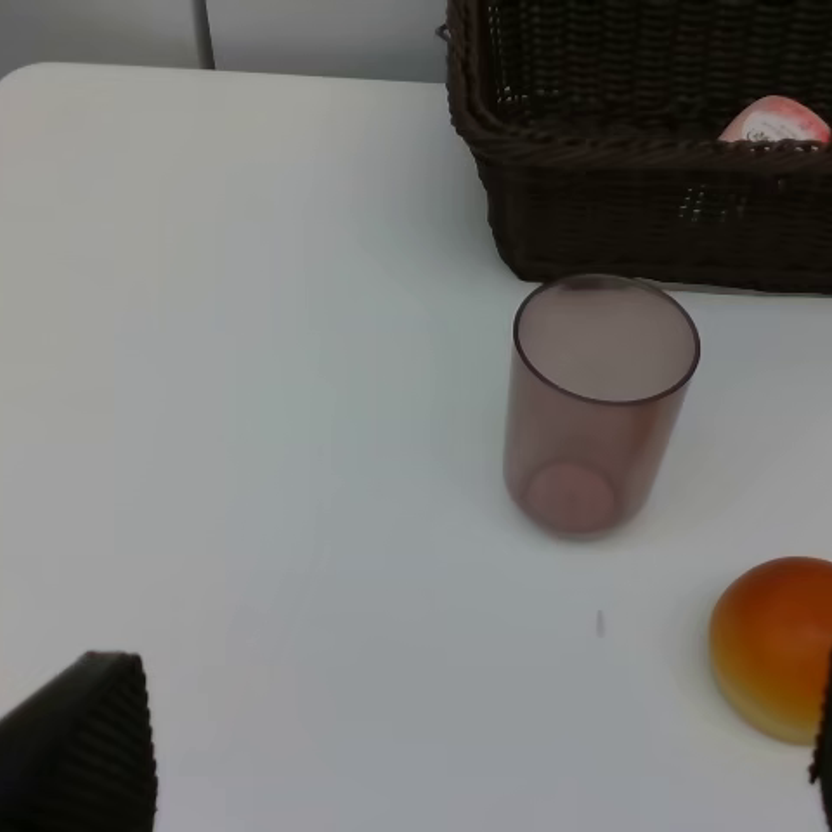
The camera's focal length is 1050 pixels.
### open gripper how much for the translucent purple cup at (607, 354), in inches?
2.5 in wide.

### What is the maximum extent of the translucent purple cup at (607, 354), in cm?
About 11.0 cm.

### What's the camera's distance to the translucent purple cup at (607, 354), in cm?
Depth: 43.8 cm.

